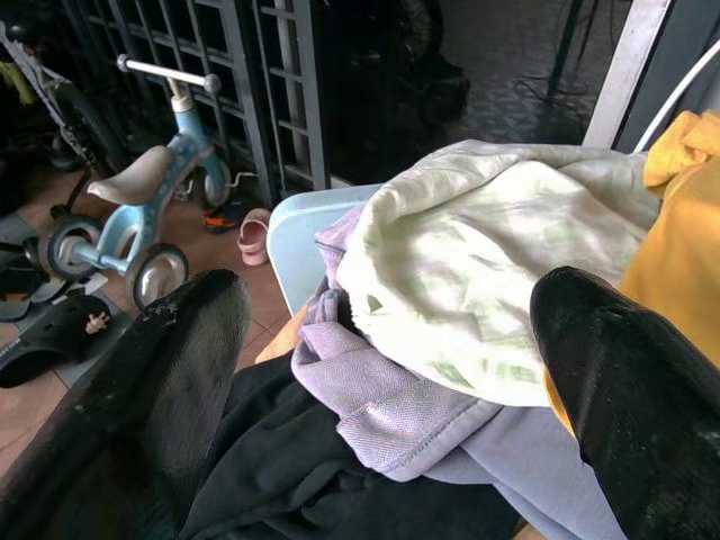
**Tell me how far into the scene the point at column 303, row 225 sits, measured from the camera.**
around 37 cm

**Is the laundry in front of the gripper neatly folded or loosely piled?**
The laundry is loosely piled.

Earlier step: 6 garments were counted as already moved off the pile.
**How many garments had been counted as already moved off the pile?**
6 garments had been counted as already moved.

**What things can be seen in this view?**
Pile of fabrics, child's ride-on bike, shoes, metal gate, tiled floor

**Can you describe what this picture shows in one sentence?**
Two black gripper fingers reach toward a loose pile of coloured fabrics on a pale blue surface, with a child's ride-on bike and shoes on the tiled floor behind.

